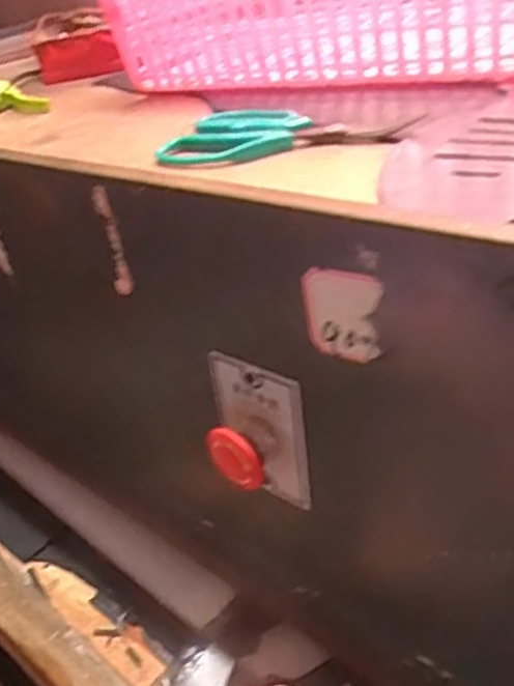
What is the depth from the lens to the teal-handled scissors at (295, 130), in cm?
41.1
